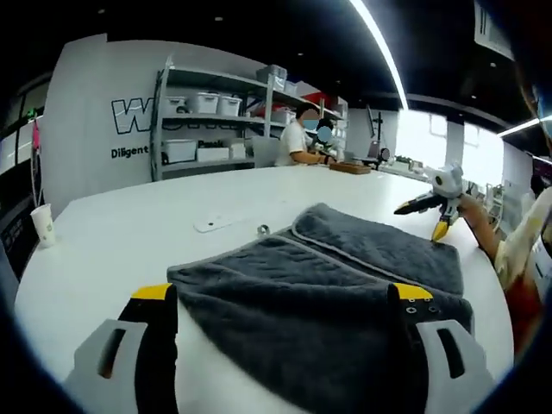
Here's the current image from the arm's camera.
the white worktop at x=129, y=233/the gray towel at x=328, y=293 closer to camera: the gray towel
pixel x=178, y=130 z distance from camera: 2.082m
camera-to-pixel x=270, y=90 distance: 2.278m
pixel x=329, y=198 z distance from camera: 0.560m
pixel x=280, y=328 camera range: 0.129m
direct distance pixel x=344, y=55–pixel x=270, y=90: 1.747m
